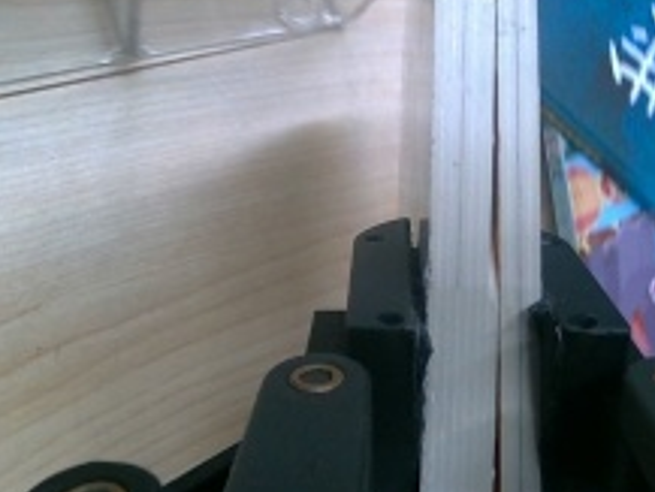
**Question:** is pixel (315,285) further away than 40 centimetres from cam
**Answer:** no

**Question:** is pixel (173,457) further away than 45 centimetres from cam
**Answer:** no

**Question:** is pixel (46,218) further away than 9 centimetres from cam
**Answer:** yes

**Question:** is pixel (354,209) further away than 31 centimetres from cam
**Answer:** no

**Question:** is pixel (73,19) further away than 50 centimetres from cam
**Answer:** no

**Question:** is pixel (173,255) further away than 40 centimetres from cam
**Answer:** no

